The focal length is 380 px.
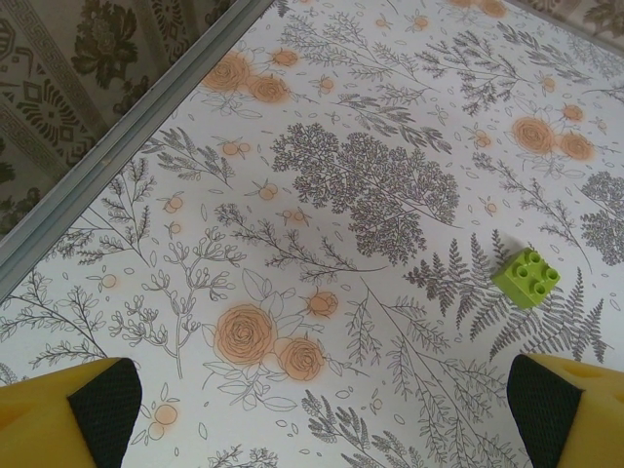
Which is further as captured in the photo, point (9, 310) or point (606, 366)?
point (606, 366)

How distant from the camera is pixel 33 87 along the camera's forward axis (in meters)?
0.261

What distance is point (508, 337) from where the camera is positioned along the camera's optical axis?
27.2 centimetres

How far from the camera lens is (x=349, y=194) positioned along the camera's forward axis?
0.978 ft

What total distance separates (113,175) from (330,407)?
224 mm

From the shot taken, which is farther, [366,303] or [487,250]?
[487,250]

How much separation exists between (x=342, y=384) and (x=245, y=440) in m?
0.069

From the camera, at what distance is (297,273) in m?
0.270

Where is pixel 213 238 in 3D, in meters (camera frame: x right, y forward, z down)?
(-0.073, 0.272, 0.003)

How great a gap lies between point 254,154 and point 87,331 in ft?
0.558

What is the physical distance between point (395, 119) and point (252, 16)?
170mm

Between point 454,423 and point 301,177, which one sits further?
point 301,177

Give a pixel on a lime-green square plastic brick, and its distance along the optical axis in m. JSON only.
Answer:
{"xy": [526, 276], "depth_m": 0.266}

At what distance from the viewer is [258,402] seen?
0.780 feet

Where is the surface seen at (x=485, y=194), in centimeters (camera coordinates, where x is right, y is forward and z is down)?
(14.1, 31.4, -3.3)

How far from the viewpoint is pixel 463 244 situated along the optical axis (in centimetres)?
29.5

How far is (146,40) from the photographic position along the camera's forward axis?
335 mm

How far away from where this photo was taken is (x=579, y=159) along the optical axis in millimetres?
340
